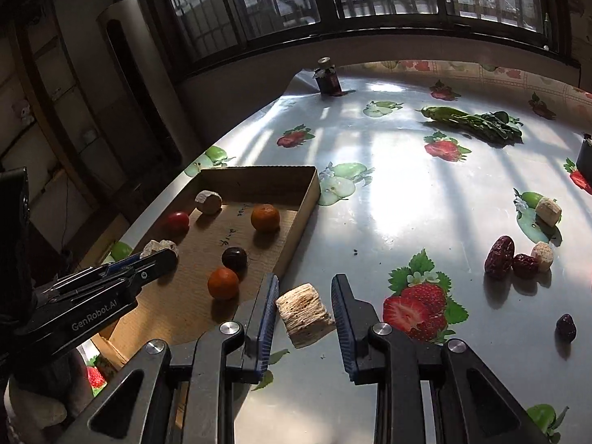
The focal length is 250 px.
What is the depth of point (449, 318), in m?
0.17
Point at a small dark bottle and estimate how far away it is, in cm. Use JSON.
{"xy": [328, 76], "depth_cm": 56.2}
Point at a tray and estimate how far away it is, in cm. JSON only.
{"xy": [301, 215], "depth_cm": 25.6}
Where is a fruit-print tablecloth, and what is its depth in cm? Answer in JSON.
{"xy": [407, 194], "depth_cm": 27.5}
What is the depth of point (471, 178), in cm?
26.4
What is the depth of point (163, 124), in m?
1.56
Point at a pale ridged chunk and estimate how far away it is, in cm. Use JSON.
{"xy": [303, 314], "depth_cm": 10.1}
